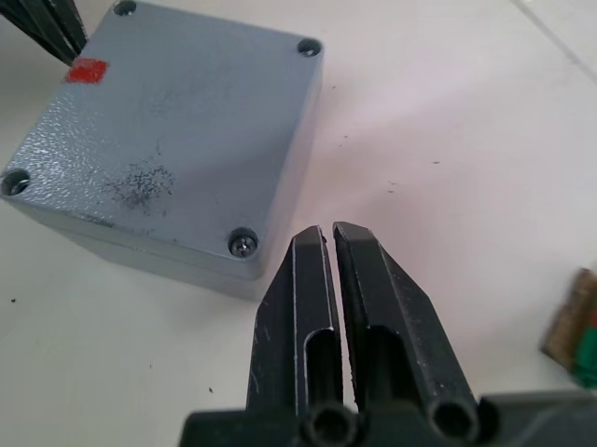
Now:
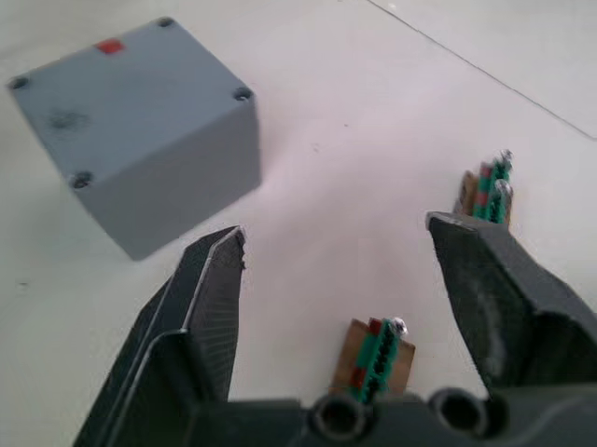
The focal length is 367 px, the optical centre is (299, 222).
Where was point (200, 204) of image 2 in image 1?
hidden
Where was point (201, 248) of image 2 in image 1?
on the gripper
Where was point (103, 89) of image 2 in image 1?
[139, 87]
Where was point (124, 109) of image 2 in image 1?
[159, 124]
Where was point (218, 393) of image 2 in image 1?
on the gripper
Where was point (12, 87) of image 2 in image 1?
moved
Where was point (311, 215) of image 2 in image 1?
hidden
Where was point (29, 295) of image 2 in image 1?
[28, 307]
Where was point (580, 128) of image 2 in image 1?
out of view
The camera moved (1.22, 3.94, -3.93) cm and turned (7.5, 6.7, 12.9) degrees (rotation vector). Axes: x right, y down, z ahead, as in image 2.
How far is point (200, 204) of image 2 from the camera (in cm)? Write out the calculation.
In image 1: hidden, so can't triangulate
Estimated depth ≈ 16.3 cm
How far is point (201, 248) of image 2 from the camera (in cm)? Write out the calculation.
In image 1: it moves with the camera, so can't triangulate
Estimated depth ≈ 8.0 cm
